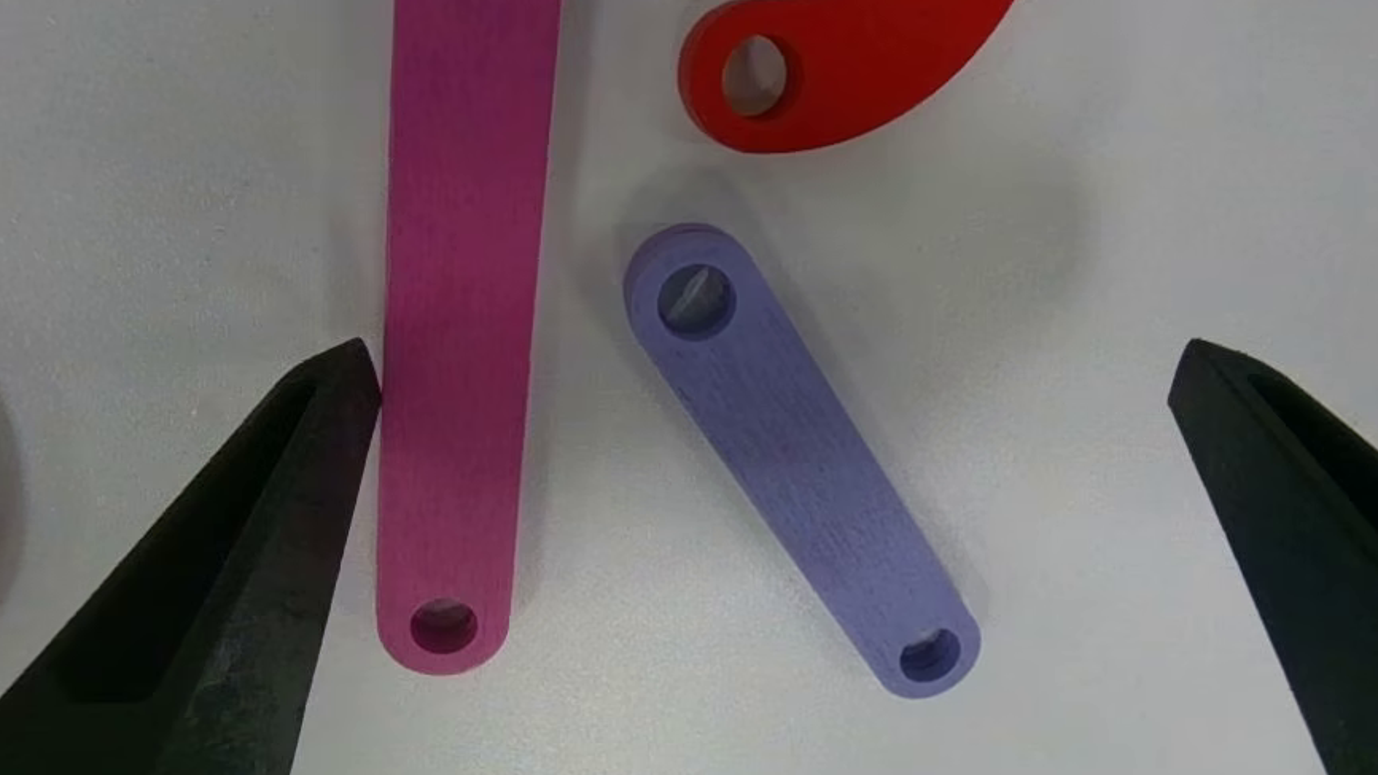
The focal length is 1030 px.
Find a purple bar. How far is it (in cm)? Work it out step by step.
Location: (801, 457)
Endpoints: (748, 496), (855, 427)
Size in pixels = sqrt((855 - 748)^2 + (496 - 427)^2) = 127 px
True size: about 1.8 cm
Distance = focal length * true size / size in pixels = 1030 * 1.8 / 127 = 14.6 cm
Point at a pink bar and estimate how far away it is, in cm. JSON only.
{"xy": [459, 250], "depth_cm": 12.3}
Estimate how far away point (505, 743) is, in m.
0.159
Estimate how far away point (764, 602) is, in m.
0.160
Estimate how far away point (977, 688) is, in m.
0.176
